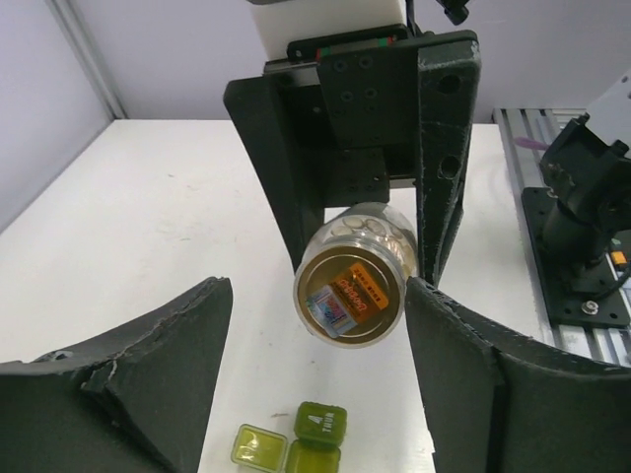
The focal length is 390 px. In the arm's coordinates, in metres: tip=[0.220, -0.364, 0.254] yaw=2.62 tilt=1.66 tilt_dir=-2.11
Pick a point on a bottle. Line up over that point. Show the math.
Bottle: at (360, 260)
Going straight down, the gripper lands at: (316, 287)
Offset right in the image ≈ 0.018 m
Offset up in the image ≈ -0.005 m, after correcting for the viewing angle (in raw pixels, the point is above the landing spot)
Image right, in the arm's axes = (cos(yaw), sin(yaw)) = (cos(2.62), sin(2.62)) = (-0.867, 0.498)
Image up, in the arm's axes = (-sin(yaw), cos(yaw)) = (-0.498, -0.867)
Move = offset right · image right + offset up · image up = 0.018 · (-0.867, 0.498) + (-0.005) · (-0.498, -0.867) = (-0.013, 0.013) m
Target = tip + move = (0.220, -0.364) + (-0.013, 0.013) = (0.207, -0.351) m
Distance to move = √((-0.013)² + 0.013²) = 0.018 m
Lined up before moving (within 0.02 m)? 0.018 < 0.02, so yes
